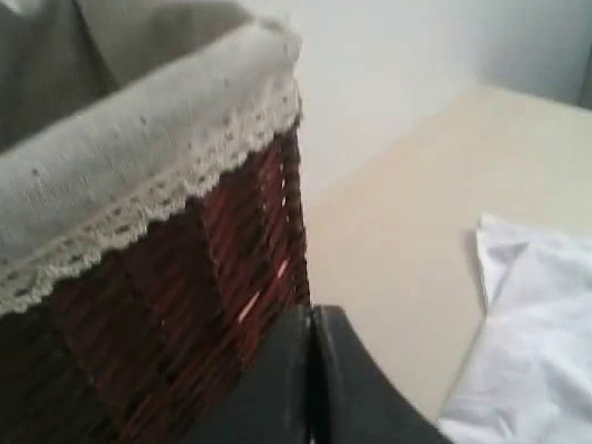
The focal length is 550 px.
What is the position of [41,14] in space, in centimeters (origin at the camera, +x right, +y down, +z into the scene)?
(-21.2, -17.3, 46.3)

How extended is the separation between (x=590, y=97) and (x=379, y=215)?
781 millimetres

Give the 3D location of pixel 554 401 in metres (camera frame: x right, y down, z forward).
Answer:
(0.230, 0.160, 0.499)

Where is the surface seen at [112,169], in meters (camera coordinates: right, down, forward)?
(-0.081, -0.024, 0.247)

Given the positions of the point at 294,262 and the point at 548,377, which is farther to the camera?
the point at 548,377

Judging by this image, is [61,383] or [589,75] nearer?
[61,383]

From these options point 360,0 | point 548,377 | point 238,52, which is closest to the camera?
point 238,52

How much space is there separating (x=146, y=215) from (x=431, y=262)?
0.451 meters

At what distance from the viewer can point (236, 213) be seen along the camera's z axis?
32.0cm

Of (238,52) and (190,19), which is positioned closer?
(238,52)

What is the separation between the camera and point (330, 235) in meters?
0.708

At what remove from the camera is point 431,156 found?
2.676ft

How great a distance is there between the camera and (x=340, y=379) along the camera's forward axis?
0.284 ft

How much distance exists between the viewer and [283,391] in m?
0.083

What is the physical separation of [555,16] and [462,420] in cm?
84.4

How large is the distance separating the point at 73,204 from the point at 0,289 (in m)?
0.043

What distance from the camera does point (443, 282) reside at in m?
0.628

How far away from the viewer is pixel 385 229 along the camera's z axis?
705 millimetres

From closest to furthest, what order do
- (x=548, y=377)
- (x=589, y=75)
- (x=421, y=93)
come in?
1. (x=548, y=377)
2. (x=421, y=93)
3. (x=589, y=75)

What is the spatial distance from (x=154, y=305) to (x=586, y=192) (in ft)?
2.037

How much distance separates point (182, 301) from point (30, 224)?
10.3 cm

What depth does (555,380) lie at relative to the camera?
0.507 metres

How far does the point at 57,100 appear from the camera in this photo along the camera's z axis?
49.4cm
